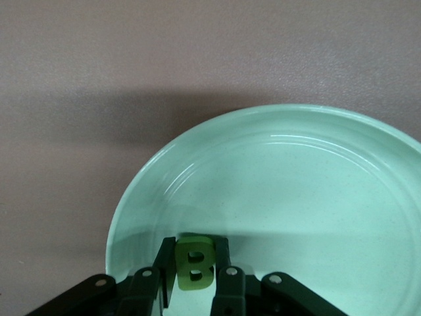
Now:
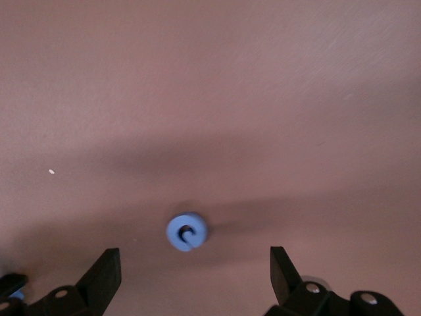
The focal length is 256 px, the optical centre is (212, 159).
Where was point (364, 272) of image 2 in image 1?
out of view
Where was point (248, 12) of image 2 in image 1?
out of view
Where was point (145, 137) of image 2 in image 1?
out of view
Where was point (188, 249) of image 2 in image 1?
out of view
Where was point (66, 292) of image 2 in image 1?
on the gripper
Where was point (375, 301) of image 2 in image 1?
on the gripper
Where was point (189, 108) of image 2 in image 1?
out of view
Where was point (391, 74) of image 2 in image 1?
[57, 254]
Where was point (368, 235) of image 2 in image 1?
out of view
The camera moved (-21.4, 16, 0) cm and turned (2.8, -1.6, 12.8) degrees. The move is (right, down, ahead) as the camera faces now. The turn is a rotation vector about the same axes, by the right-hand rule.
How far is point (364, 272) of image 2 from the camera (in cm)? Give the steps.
Same point in image 1: out of view, so can't triangulate
Estimated depth ≈ 20.9 cm
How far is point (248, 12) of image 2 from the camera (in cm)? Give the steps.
Same point in image 1: out of view, so can't triangulate
Estimated depth ≈ 18.1 cm
